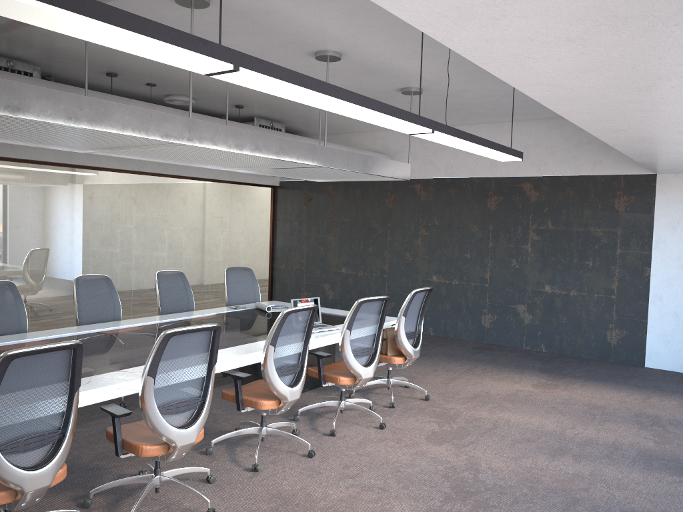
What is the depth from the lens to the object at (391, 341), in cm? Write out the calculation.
Opposite edges: (393, 326), (393, 356)
True span across the line of sight ≈ 30.6 cm
Span in the image = 356 - 326 = 30 px
Focal length ≈ 590 px
Depth = focal length * true span / span in the image = 590 * 30.6 / 30 = 601.8 cm
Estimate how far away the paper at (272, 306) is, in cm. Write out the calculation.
Opposite edges: (256, 307), (288, 305)
True span across the line of sight ≈ 37.4 cm
Span in the image = sqrt((288 - 256)^2 + (307 - 305)^2) = 32 px
Depth = focal length * true span / span in the image = 590 * 37.4 / 32 = 689.6 cm
